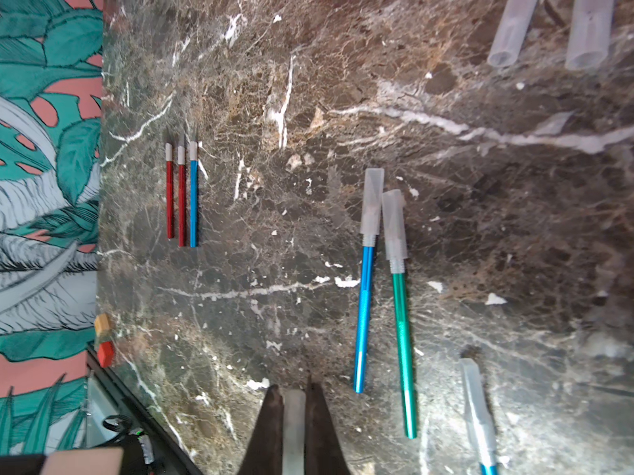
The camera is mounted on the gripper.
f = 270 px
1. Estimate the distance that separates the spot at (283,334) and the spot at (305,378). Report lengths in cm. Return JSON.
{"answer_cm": 3.7}
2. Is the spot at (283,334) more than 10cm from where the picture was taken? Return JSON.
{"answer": true}
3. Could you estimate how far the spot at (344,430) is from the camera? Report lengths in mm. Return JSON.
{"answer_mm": 198}
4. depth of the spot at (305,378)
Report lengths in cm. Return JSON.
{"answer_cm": 21.7}
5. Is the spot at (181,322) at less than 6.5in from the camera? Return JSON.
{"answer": false}
